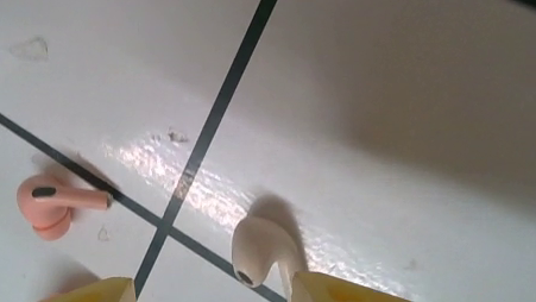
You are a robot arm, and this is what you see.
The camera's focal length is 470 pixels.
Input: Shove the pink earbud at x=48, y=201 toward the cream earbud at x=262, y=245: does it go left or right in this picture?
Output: right
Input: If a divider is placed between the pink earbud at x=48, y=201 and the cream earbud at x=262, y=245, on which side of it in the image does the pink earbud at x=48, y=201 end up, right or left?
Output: left
